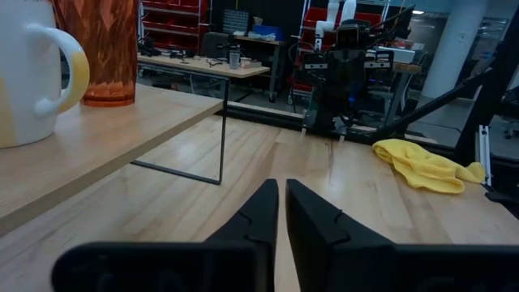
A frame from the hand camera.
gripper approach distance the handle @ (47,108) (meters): 0.094
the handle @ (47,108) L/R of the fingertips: left
